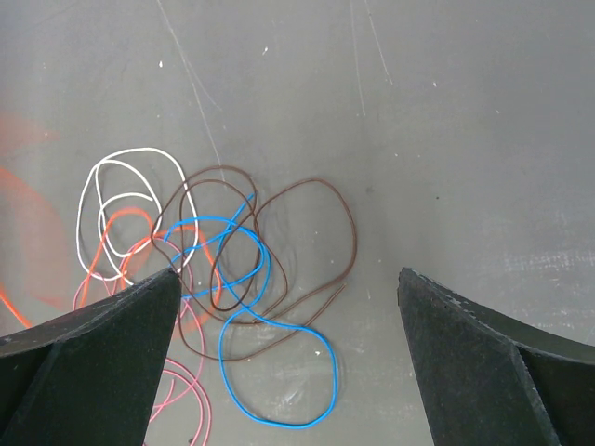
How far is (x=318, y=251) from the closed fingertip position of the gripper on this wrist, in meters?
0.11

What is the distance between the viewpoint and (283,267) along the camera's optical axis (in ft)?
0.88

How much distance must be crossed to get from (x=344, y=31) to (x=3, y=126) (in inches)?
16.74

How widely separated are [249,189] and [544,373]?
24.5 cm

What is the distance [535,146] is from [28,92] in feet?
1.69

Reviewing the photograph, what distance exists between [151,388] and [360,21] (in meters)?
0.27

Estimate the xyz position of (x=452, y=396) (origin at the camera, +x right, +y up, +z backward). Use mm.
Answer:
(42, -46, -98)

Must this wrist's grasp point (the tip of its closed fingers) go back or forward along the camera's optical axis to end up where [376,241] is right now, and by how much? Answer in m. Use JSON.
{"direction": "forward", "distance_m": 0.094}

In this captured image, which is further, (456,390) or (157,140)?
(157,140)

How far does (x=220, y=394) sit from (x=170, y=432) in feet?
0.20

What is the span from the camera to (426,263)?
9.03 inches

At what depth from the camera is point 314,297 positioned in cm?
25.5

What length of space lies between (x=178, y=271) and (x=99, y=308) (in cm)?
20.9

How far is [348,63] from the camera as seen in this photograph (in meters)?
0.27

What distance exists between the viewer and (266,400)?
0.856 ft

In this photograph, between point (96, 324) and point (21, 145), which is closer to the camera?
point (96, 324)

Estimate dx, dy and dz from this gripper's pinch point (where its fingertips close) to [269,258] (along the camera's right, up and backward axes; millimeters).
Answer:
(-17, -4, -122)

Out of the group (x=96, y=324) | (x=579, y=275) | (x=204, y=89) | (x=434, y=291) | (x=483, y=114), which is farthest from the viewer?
(x=204, y=89)

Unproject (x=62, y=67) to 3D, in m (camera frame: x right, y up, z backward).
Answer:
(-0.262, 0.177, -0.402)

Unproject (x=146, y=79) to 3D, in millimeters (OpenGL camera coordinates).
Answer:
(-145, 141, -347)

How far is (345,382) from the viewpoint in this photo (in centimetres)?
24.1

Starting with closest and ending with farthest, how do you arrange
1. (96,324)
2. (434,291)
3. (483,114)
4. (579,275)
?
(96,324) → (434,291) → (579,275) → (483,114)

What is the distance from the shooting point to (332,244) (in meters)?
0.26

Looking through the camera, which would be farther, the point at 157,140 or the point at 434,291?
the point at 157,140

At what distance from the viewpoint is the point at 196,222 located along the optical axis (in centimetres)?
30.3

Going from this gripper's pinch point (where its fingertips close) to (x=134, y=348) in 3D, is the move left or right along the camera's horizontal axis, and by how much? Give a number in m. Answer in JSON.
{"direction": "left", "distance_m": 0.045}

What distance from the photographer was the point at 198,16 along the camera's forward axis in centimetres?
33.0
